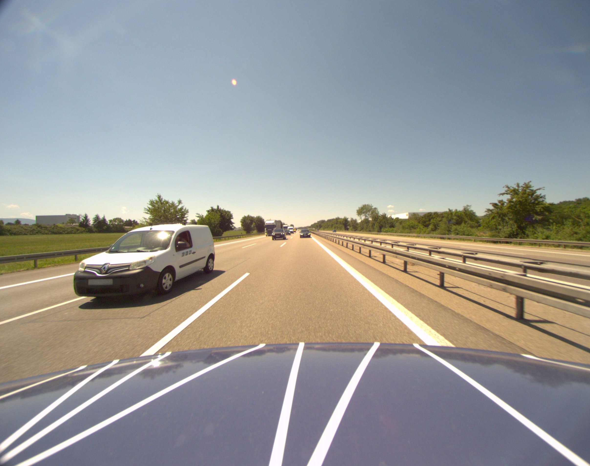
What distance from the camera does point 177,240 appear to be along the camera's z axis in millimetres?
6413

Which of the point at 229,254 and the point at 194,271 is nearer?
the point at 194,271

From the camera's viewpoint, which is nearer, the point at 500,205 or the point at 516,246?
the point at 516,246

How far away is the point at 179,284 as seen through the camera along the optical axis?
6.51m

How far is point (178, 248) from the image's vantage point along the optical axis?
7089 mm

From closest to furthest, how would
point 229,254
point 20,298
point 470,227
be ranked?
point 20,298
point 229,254
point 470,227

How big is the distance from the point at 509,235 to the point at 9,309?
124 feet

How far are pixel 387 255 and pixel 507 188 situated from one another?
1164 inches

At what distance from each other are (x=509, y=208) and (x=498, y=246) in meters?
6.17

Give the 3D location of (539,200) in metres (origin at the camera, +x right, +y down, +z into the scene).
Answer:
(27.58, -3.69, 24.33)

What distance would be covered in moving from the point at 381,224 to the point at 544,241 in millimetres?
50188

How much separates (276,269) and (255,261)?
9.02 feet

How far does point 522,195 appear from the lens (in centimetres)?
2396

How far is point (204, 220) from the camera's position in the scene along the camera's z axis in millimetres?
45149

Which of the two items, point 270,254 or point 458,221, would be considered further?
point 458,221

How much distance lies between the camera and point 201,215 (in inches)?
1729

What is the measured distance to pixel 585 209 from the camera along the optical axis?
2028cm

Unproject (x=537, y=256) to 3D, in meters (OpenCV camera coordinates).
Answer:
(15.91, 1.53, 14.14)

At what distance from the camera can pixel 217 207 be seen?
51.4 m

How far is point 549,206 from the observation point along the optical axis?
22.6 metres

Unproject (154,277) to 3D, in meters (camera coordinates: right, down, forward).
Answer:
(-3.28, 1.04, 5.26)

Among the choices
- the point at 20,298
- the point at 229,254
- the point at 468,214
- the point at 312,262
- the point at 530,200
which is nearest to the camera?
the point at 20,298

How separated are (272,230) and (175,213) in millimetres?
26471
